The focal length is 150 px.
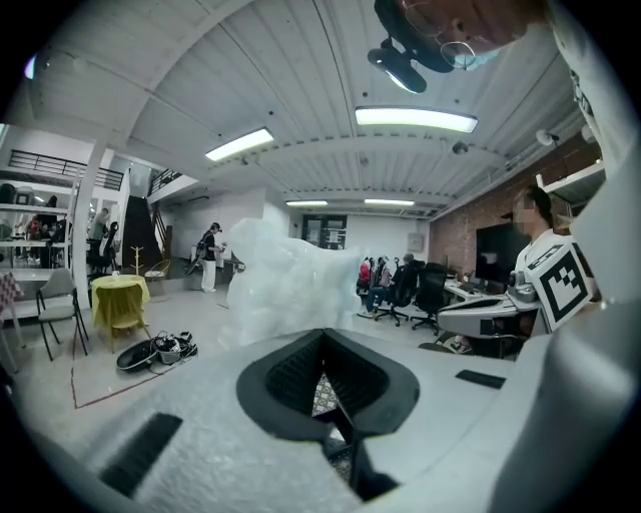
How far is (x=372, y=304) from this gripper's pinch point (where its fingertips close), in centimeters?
308.0

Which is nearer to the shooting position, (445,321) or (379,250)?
(445,321)

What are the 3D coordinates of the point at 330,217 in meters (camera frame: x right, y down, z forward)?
(0.326, -1.340, 5.239)

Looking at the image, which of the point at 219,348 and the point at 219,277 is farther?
the point at 219,277

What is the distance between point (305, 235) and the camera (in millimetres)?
5370

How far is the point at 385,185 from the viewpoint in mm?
3533

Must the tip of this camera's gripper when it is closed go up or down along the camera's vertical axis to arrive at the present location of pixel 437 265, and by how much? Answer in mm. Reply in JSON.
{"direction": "down", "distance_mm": 125}

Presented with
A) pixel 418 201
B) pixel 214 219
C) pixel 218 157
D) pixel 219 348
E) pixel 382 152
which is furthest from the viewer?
pixel 214 219

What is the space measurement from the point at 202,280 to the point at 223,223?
199.6 cm

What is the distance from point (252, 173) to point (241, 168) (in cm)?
51.0

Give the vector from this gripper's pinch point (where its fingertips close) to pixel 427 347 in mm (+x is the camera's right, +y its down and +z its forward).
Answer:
(998, 813, 1021)

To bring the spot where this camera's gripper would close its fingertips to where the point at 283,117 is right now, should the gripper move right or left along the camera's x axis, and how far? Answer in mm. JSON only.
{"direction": "left", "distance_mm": 514}

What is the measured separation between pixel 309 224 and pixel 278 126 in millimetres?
3645

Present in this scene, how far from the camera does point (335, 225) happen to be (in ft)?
17.027

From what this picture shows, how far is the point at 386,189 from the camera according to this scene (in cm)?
377.2

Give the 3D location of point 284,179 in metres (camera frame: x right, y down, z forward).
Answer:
(-0.948, -2.017, 3.712)

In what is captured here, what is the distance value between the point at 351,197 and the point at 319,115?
270.4 centimetres

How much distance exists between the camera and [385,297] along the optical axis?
2.688m

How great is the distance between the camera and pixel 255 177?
3.528m

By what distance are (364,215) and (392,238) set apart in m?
1.280

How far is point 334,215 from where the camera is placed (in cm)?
521.9

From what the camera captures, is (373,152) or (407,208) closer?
(373,152)

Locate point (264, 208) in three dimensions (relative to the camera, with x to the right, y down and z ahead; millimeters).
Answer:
(-1601, -1349, 4098)

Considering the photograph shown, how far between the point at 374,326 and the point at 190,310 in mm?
3181

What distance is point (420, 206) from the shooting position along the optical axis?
413.6 centimetres

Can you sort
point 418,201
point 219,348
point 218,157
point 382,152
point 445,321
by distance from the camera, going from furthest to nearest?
point 418,201 > point 382,152 > point 218,157 > point 219,348 > point 445,321

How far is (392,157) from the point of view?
2359 millimetres
